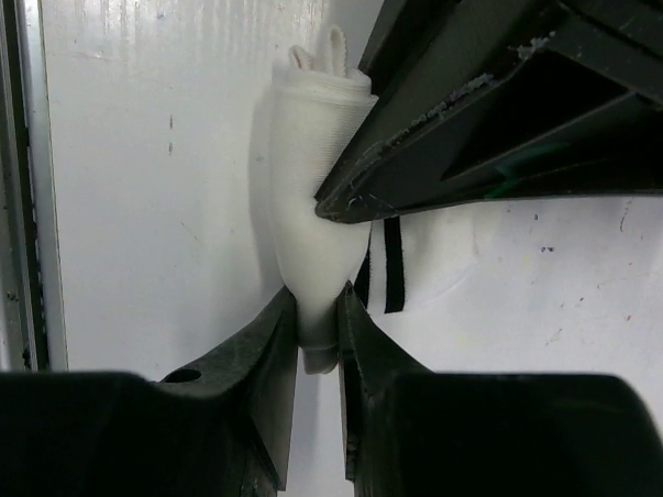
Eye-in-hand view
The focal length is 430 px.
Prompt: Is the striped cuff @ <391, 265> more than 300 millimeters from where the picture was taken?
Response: Nope.

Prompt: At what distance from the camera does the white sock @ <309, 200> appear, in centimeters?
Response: The depth is 12.0 centimeters.

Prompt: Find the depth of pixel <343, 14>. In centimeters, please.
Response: Its depth is about 13.1 centimeters.

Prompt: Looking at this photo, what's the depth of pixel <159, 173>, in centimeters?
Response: The camera is 13.4 centimeters from pixel <159, 173>.

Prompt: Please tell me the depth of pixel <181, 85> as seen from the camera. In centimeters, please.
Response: The depth is 12.7 centimeters.

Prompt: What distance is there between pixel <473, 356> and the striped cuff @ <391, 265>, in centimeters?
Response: 6.1 centimeters or so.

